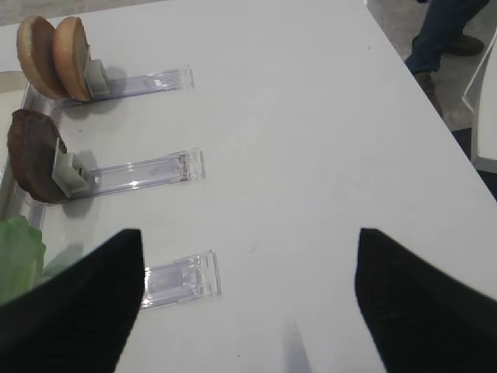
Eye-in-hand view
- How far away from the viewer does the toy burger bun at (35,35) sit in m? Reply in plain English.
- It's roughly 0.399m from the lens.
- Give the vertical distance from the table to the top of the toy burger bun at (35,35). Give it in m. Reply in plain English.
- It reaches 0.107m.
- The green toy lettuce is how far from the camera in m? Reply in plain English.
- Estimated at 0.294m.
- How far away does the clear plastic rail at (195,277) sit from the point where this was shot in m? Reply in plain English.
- Around 0.333m.
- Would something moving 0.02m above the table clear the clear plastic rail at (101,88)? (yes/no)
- no
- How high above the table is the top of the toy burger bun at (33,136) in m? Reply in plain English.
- It reaches 0.095m.
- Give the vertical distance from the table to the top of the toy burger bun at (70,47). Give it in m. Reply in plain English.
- It reaches 0.093m.
